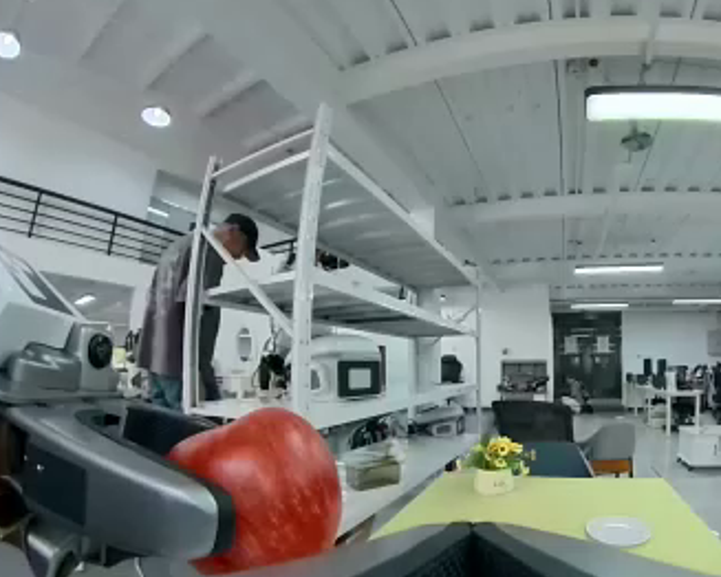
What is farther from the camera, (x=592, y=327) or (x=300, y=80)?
(x=592, y=327)

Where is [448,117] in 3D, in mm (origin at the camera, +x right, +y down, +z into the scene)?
(569, -1264, 2339)

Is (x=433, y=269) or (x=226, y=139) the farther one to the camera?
(x=226, y=139)

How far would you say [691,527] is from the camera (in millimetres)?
375

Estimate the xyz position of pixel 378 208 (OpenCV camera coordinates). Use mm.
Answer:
(69, -354, 1510)

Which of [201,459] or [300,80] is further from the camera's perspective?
[300,80]

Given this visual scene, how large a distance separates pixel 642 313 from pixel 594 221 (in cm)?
263.8

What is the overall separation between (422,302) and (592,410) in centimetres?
440.3

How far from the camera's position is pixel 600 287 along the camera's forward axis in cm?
474.7

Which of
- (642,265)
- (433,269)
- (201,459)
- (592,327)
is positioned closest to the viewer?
(201,459)

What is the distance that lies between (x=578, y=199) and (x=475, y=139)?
4.200 feet

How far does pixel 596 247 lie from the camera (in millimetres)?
3996

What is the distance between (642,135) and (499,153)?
124.4cm

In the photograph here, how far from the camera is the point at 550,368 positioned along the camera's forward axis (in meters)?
4.922

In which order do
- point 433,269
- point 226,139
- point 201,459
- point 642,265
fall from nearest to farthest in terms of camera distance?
point 201,459, point 433,269, point 226,139, point 642,265

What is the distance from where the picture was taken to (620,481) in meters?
0.733

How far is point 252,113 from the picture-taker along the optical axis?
2.596m

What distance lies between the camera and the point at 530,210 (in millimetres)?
3102

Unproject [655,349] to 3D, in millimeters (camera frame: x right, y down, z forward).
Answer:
(4922, 829, 4123)

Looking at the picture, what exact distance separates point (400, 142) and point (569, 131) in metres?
1.310

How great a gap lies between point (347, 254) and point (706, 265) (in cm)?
521.3

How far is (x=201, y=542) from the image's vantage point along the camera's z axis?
0.085 m

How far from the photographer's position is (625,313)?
4603 millimetres
